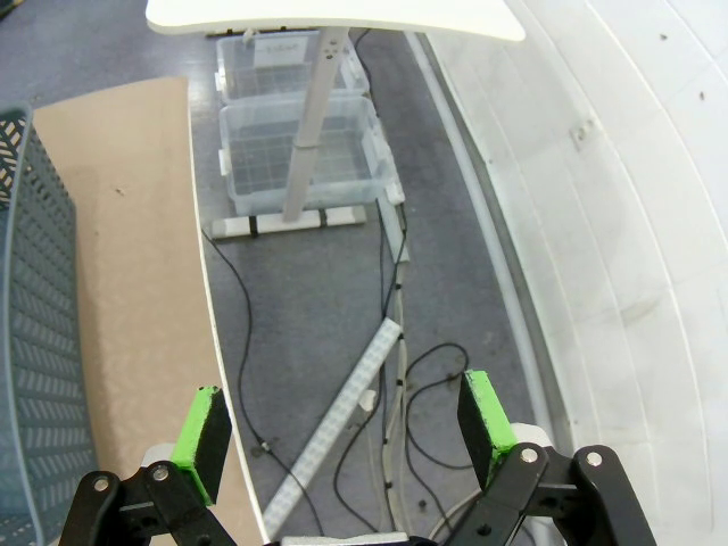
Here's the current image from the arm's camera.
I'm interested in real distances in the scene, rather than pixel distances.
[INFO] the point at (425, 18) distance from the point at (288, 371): 97.6 centimetres
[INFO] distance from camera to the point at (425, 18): 51.7 centimetres
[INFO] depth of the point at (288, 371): 118.3 centimetres
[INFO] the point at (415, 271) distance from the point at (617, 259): 65.0 centimetres
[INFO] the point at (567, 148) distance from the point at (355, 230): 73.4 centimetres
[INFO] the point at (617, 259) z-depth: 100.3 centimetres
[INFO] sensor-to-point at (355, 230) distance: 137.7 centimetres
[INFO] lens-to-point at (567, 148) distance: 110.9 centimetres
